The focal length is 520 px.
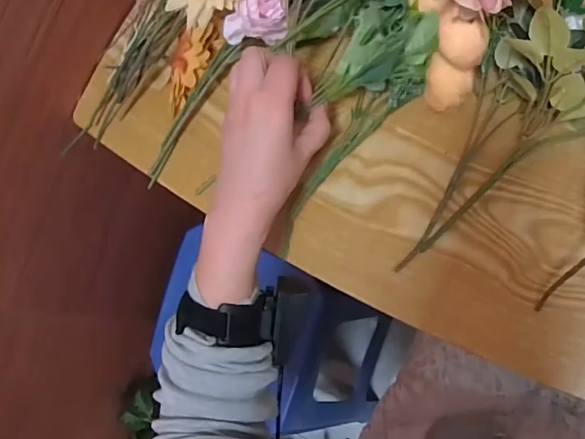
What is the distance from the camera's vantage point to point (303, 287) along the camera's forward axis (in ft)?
1.411

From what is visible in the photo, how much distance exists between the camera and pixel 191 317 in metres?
0.393

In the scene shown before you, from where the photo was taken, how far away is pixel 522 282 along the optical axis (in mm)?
381

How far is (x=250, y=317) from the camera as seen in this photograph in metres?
0.405

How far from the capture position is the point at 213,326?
15.32 inches

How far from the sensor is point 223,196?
389mm

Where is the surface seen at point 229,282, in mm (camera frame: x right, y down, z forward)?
(-49, 46, 387)

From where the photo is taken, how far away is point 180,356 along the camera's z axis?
0.387 m

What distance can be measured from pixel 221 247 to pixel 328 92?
0.502 ft

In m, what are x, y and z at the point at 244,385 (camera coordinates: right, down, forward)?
(-0.046, 0.128, 0.397)

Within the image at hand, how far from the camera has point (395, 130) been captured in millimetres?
447

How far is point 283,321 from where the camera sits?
42.2 centimetres

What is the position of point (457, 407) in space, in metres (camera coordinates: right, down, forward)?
(0.162, 0.205, 0.515)
